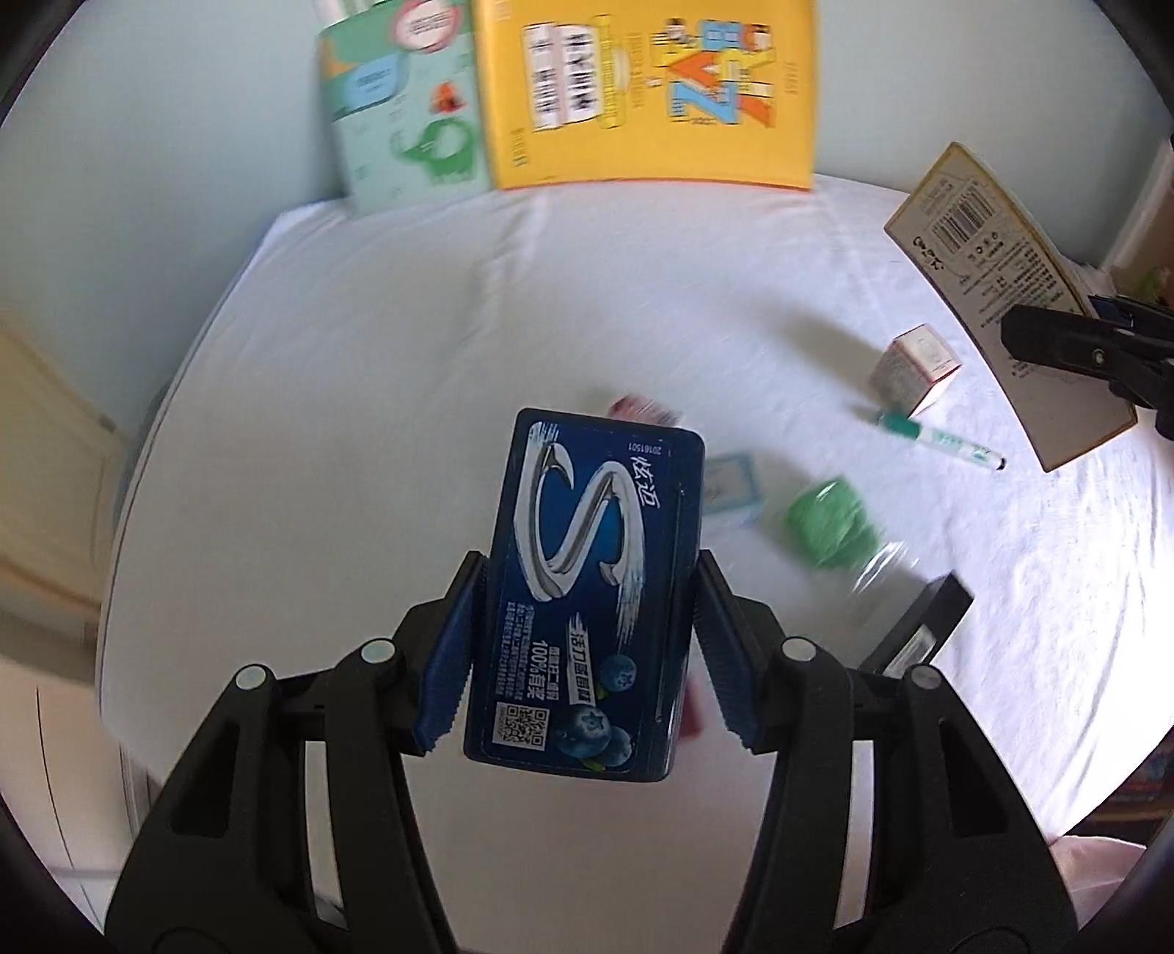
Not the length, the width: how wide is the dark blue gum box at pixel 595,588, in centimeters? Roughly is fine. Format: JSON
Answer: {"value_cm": 5}
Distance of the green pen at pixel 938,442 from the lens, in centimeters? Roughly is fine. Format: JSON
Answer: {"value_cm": 24}
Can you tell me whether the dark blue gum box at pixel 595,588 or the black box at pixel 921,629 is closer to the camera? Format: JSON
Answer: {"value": "dark blue gum box"}
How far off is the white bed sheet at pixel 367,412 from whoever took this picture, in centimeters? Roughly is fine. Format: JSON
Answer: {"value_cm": 29}
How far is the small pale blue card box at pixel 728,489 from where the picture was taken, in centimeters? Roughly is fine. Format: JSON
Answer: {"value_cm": 22}
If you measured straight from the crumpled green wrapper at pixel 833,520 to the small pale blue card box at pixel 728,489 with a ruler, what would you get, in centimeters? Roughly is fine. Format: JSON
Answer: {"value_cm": 6}
